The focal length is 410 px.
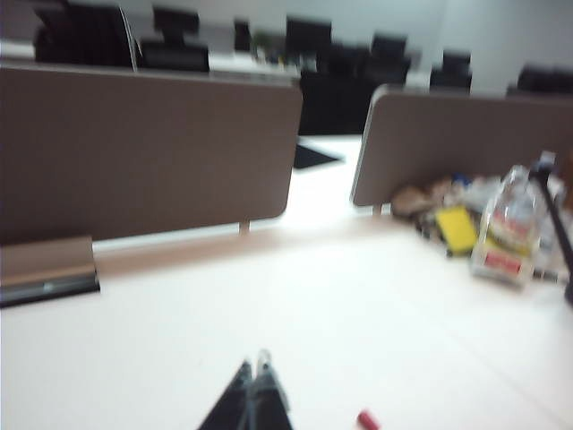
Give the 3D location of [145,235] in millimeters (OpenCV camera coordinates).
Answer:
(-299, 38, 819)

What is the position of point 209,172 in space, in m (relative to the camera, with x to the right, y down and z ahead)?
(-0.172, -0.088, 0.820)

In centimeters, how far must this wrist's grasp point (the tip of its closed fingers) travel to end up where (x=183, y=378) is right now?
50.9

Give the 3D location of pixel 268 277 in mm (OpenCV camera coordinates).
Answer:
(-51, 119, 790)

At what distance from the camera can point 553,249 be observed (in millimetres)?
1028

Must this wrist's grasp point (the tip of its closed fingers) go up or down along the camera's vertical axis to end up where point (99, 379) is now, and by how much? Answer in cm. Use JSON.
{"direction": "down", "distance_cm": 17.4}

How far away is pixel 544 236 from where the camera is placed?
102.7 cm

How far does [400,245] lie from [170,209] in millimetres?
539

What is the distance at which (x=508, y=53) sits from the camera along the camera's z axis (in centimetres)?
510.3

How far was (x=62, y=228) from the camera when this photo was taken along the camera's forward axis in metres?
0.730

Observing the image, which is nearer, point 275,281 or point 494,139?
point 275,281

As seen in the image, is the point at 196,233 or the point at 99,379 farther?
the point at 196,233

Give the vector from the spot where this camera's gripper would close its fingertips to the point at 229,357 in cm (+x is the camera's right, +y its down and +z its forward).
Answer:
(-8.4, 16.8, 49.7)

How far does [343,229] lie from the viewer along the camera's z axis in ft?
3.342

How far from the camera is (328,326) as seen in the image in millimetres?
683

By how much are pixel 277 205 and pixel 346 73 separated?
79.58 inches

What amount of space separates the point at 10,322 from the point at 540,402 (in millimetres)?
784

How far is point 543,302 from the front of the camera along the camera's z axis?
83.9cm

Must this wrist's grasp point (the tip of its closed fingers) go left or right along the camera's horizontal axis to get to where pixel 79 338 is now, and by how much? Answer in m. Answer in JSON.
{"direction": "left", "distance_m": 0.300}

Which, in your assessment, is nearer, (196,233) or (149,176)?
(149,176)

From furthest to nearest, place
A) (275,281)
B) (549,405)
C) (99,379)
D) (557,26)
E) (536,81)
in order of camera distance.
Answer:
(557,26) → (536,81) → (275,281) → (549,405) → (99,379)

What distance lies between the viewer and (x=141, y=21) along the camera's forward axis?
3952 mm

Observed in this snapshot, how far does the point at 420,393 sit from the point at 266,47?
4582mm

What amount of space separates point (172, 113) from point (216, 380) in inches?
17.93

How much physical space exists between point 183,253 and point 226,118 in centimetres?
28.2

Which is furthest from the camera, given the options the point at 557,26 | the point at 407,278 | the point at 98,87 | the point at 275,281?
the point at 557,26

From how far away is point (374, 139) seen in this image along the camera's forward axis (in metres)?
1.002
